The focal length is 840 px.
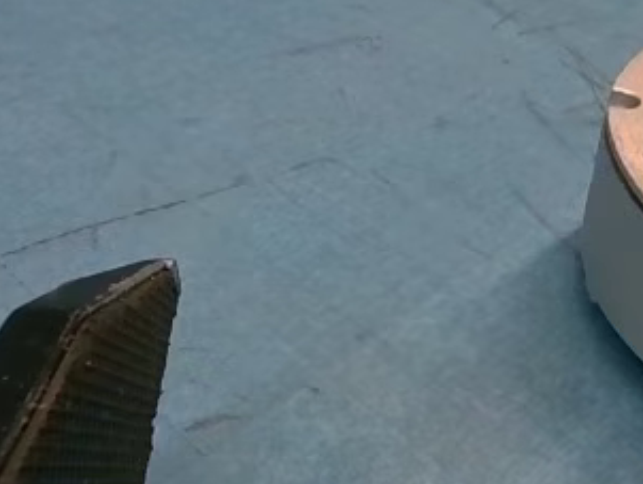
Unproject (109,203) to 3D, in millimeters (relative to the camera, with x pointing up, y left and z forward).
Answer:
(8, 44, 176)

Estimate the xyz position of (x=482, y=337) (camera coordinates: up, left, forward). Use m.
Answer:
(-0.017, -0.028, 0.145)

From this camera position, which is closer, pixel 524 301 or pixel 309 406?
pixel 309 406

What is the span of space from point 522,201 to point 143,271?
10.3 cm

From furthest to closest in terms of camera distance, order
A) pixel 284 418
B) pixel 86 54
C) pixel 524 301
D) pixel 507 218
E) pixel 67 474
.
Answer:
pixel 86 54, pixel 507 218, pixel 524 301, pixel 284 418, pixel 67 474

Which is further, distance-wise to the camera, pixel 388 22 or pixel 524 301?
pixel 388 22

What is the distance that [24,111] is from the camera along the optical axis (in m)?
0.205

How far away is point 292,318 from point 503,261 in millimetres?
44

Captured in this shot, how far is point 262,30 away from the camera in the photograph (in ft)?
0.801

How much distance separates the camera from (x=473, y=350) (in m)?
0.143

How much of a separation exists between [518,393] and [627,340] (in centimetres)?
2.1

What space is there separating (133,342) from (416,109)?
0.434 feet

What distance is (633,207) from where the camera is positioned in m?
0.128

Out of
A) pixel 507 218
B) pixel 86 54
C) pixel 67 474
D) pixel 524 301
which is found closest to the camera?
pixel 67 474

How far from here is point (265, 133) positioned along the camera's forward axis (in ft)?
0.651

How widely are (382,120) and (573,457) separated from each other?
10.5cm

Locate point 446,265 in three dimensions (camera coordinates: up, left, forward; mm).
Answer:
(-5, -24, 161)

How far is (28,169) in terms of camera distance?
18.6 centimetres

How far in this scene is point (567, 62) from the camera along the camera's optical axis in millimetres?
234

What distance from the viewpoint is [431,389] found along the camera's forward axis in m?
0.136

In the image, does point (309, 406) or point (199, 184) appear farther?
point (199, 184)

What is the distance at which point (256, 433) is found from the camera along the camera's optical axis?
5.06 inches

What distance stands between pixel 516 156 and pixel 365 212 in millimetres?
44
